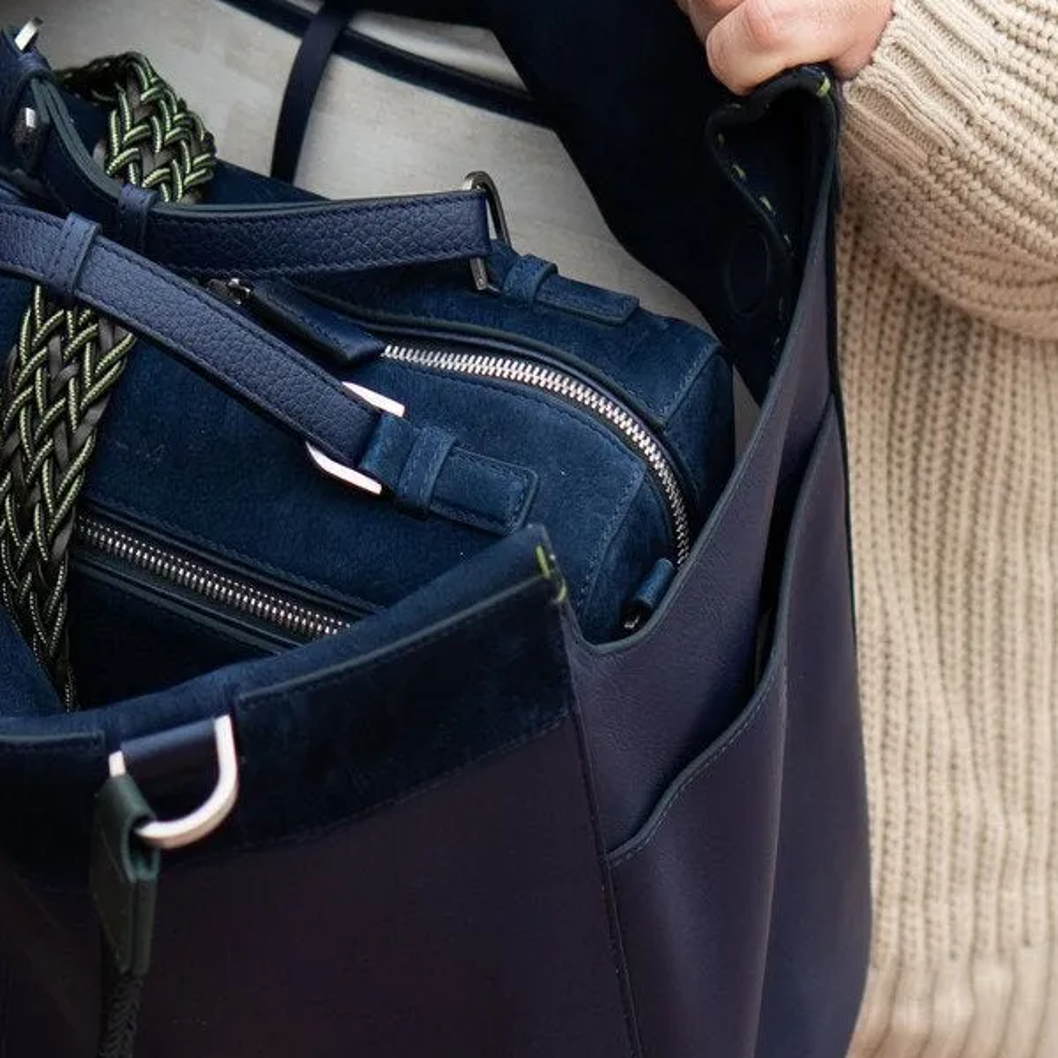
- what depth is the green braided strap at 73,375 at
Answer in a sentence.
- Seen from the camera, the green braided strap at 73,375 lies at a depth of 1.33 metres.
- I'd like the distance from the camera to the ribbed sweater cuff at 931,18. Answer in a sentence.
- The camera sees the ribbed sweater cuff at 931,18 at a depth of 1.35 metres.
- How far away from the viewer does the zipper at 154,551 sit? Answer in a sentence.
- The camera sees the zipper at 154,551 at a depth of 1.33 metres.
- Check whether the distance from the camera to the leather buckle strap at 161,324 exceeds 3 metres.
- No
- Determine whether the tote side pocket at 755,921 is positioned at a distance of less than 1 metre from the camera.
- No
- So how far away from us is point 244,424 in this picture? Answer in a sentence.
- In this image, the depth of point 244,424 is roughly 1.32 metres.
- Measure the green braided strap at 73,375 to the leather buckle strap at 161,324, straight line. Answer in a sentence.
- A string stretched from the green braided strap at 73,375 to the leather buckle strap at 161,324 would measure 0.03 metres.
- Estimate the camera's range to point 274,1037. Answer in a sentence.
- Point 274,1037 has a depth from the camera of 1.31 metres.
